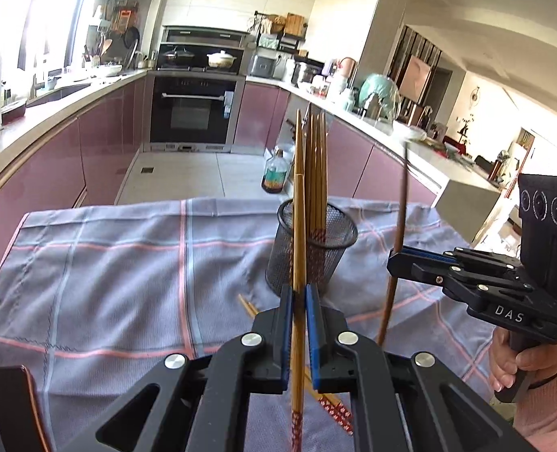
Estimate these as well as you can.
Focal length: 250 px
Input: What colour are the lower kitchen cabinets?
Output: They are a purplish mauve colour.
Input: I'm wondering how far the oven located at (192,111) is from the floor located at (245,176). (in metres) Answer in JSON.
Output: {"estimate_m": 0.809}
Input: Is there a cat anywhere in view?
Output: No, there's no cat.
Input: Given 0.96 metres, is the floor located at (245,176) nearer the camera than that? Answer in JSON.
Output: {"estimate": false}
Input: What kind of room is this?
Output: It is a kitchen with long counters and a built-in oven.
